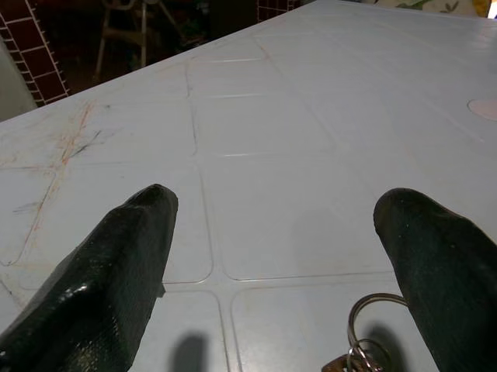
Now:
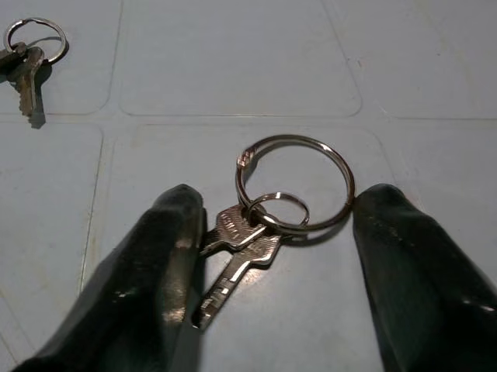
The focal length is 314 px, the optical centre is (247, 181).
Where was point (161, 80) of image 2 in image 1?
[253, 247]
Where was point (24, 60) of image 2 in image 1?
hidden
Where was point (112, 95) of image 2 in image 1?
[215, 262]
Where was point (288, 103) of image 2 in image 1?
[361, 260]
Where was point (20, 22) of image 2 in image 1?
hidden
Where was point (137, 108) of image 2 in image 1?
[240, 273]
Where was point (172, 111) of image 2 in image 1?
[271, 275]
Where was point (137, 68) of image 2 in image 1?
[229, 237]
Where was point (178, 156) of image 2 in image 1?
[288, 316]
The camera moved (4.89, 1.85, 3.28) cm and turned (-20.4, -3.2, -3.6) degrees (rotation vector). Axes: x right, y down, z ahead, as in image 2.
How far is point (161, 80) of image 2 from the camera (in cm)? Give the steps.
Match in image 1: (253, 247)
Lens distortion: small
Corrected for the turn = (253, 247) rotated by (20.4, 3.2, 3.6) degrees = (270, 135)
Disparity in x = 270 - 161 = 109 px
Pixels from centre = 270 - 247 = 23 px
Depth = (focal length * move right - pixels from centre * move ahead) / disparity = (314 * 4.89 - 23 * 3.28) / 109 = (1535.46 - 75.44) / 109 = 1460.02 / 109 = 13.4 cm
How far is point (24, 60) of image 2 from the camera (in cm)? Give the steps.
Match in image 1: hidden, so can't triangulate
Depth ~ 13.9 cm
